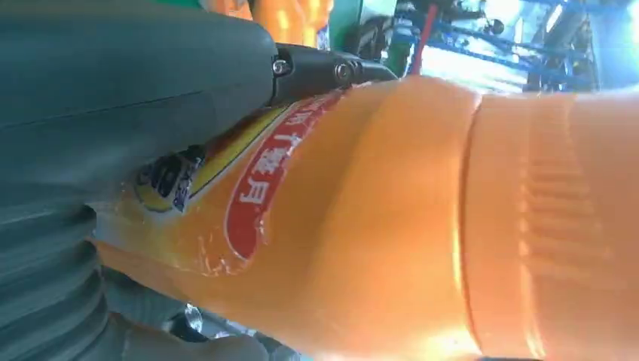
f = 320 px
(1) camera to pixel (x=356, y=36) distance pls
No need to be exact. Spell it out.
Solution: eighty-four centimetres
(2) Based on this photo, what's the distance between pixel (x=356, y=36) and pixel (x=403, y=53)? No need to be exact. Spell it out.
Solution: one hundred ninety-four centimetres
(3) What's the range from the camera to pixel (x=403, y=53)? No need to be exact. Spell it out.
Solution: two hundred fifty-eight centimetres
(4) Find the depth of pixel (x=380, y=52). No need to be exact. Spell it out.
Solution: one hundred four centimetres
